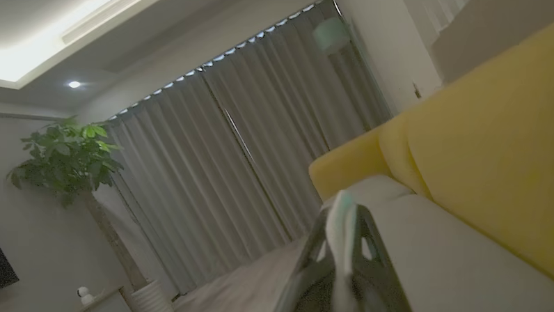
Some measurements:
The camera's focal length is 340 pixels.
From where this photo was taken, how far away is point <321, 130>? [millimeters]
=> Point <321, 130> sits about 3606 mm away.
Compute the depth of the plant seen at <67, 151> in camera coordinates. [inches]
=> I'd estimate 126.3 in.
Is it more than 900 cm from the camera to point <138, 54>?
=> No
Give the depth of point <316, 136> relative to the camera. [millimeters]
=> Depth: 3619 mm.
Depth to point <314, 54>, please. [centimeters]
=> The depth is 359.7 cm.
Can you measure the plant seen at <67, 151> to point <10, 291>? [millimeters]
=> 1169 mm or so.
